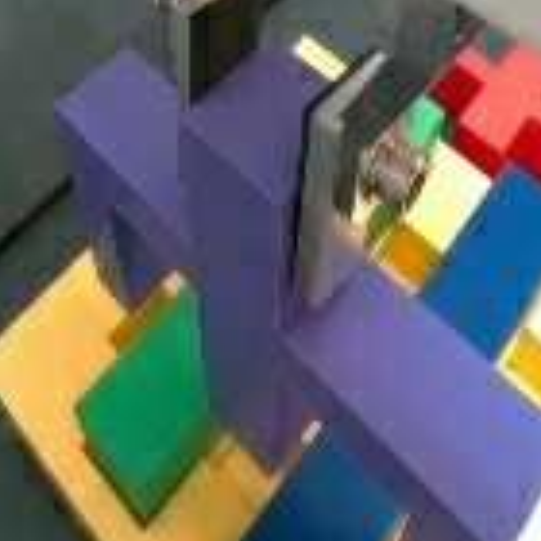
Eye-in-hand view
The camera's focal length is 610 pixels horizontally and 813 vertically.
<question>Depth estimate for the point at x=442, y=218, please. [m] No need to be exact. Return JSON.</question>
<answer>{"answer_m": 0.31}</answer>
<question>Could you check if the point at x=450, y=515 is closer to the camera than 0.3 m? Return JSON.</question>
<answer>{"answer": true}</answer>
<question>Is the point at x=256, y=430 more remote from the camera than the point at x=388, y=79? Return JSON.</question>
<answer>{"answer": true}</answer>
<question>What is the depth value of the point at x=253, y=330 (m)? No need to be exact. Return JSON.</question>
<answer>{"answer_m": 0.16}</answer>
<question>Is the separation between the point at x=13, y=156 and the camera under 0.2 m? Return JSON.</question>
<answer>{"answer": false}</answer>
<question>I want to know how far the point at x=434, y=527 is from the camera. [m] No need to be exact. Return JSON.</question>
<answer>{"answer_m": 0.14}</answer>
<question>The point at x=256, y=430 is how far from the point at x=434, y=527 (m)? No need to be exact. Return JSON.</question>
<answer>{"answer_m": 0.07}</answer>
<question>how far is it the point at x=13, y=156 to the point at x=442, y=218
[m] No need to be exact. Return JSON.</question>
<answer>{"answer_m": 0.24}</answer>
